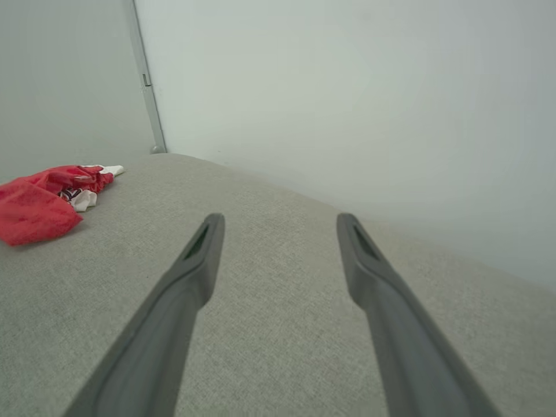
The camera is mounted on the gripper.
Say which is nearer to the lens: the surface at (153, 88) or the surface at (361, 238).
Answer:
The surface at (361, 238).
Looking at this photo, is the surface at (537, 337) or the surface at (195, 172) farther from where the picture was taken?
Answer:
The surface at (195, 172).
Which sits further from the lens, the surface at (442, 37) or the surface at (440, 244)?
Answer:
The surface at (440, 244).
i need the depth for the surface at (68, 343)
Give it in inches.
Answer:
Approx. 8.9in.
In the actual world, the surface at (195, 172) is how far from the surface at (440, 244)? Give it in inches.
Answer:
Approx. 18.6in.
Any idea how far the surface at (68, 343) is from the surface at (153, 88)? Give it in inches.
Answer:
Approx. 33.3in.
